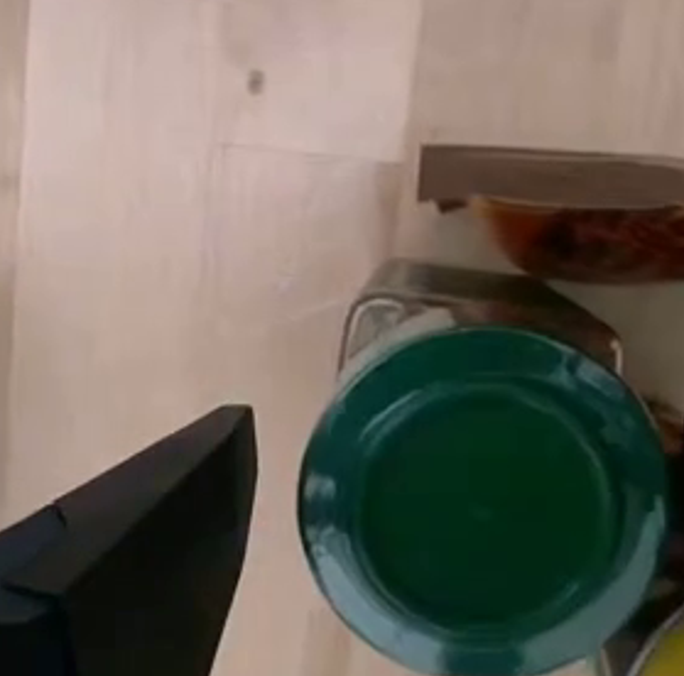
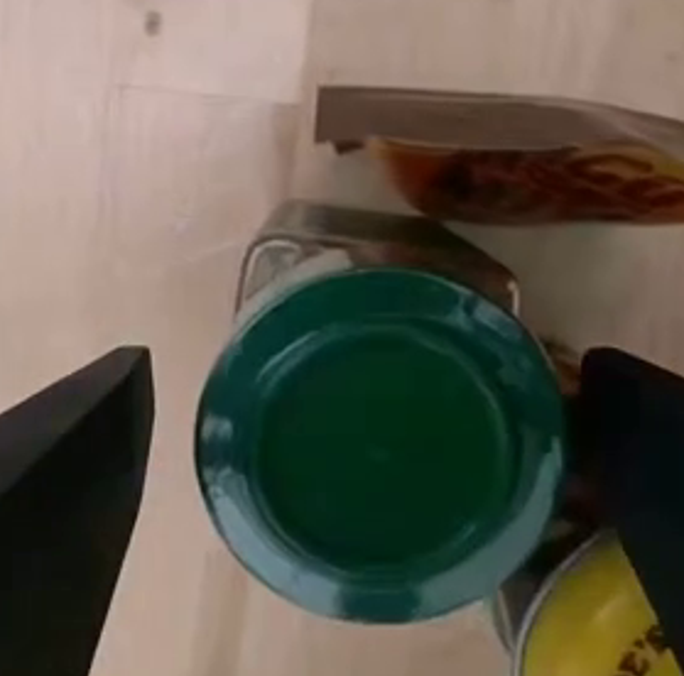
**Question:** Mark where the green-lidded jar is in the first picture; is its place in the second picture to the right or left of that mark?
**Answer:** left

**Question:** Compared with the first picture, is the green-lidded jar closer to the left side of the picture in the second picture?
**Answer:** yes

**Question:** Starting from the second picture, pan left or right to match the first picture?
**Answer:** left

